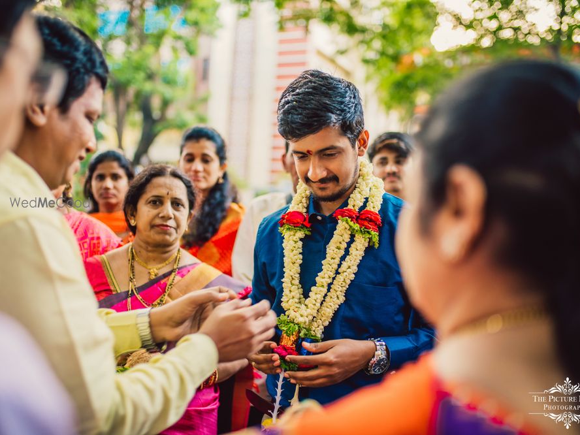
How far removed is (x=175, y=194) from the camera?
3.51 m

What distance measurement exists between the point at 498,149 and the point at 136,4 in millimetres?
9963

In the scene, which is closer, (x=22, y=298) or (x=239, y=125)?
(x=22, y=298)

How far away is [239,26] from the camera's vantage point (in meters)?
18.3

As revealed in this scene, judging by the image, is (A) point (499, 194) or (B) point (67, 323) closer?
(A) point (499, 194)

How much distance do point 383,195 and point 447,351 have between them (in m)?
1.72

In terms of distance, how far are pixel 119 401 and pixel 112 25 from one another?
943cm

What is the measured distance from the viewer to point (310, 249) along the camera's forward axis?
274 centimetres

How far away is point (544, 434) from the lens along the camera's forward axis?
1021mm

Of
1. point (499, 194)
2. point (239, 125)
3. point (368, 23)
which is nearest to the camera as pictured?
point (499, 194)

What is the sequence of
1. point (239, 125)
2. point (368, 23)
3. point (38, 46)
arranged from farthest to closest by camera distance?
1. point (239, 125)
2. point (368, 23)
3. point (38, 46)

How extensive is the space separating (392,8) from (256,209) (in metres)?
6.52

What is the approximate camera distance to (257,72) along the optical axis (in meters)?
18.1

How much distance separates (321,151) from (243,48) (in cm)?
1680

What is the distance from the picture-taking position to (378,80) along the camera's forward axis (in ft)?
46.8

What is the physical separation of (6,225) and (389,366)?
1772mm

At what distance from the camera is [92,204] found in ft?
17.5

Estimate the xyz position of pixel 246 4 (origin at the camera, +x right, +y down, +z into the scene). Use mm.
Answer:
(-650, -3178, 7530)

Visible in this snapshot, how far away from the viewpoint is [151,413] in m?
1.48

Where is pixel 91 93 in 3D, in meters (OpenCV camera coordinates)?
(-0.68, -0.43, 1.73)

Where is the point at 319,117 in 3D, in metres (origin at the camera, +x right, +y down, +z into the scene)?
(0.16, -0.53, 2.66)

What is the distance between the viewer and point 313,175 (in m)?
2.66
